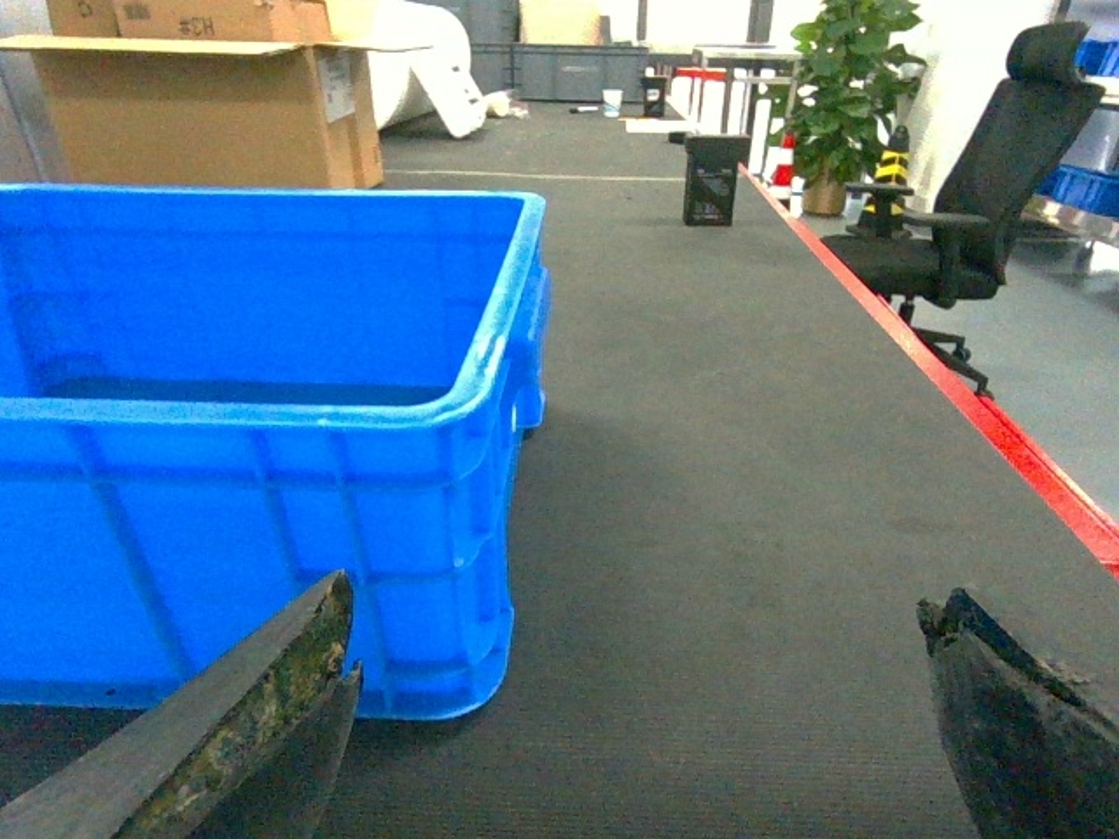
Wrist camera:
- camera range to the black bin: 108 cm
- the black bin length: 13 cm
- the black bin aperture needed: 8 cm
